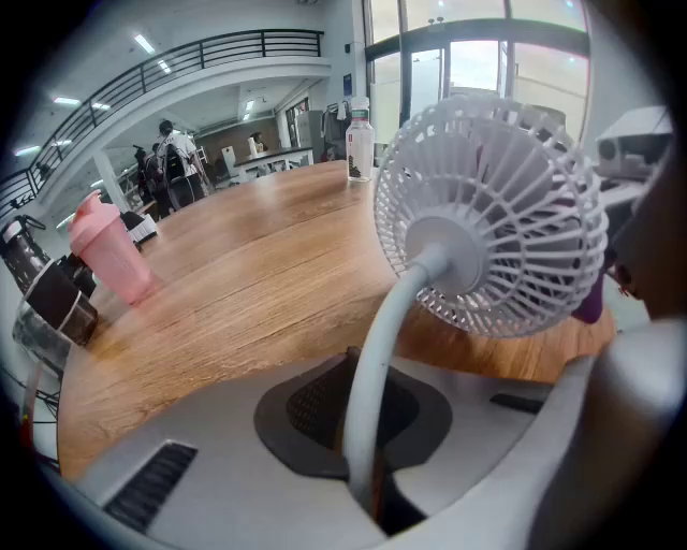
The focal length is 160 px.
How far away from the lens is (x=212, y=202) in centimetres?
38.7

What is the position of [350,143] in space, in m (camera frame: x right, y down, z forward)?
(0.012, -0.307, 0.330)

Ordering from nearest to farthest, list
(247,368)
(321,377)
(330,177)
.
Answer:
1. (321,377)
2. (247,368)
3. (330,177)

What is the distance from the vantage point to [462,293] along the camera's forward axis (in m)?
0.099

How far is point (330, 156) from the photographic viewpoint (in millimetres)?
3272

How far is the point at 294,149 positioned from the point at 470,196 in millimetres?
1795

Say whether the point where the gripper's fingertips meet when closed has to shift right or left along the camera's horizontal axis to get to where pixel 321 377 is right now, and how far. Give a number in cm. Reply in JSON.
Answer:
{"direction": "left", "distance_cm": 2.0}

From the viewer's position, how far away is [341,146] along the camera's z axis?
296.3cm

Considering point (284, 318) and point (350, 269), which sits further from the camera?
point (350, 269)

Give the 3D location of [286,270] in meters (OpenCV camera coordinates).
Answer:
(-0.066, -0.001, 0.173)

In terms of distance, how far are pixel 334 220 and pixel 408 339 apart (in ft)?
0.641

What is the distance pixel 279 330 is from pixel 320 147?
436.9 centimetres

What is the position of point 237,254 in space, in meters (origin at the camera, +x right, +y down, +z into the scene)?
(-0.148, -0.023, 0.198)

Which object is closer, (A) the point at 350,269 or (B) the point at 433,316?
(B) the point at 433,316

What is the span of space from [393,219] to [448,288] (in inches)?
2.52

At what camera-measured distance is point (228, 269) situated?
6.98 inches

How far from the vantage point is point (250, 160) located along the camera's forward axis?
117.3cm

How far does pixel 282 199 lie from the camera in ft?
1.070

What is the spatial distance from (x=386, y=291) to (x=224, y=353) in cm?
15.3

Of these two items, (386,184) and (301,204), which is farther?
(301,204)

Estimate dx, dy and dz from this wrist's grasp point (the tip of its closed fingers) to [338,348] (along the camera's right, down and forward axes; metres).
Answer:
(-0.013, 0.004, 0.003)

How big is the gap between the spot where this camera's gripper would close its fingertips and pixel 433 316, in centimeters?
7.1

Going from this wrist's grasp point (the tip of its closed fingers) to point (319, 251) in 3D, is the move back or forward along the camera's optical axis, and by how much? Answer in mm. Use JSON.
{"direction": "forward", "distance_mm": 82}

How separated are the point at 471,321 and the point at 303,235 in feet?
0.696

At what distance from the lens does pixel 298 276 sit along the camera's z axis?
16.5 cm

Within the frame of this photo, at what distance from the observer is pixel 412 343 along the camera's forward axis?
0.369ft

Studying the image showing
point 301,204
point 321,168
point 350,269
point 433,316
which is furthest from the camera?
point 321,168
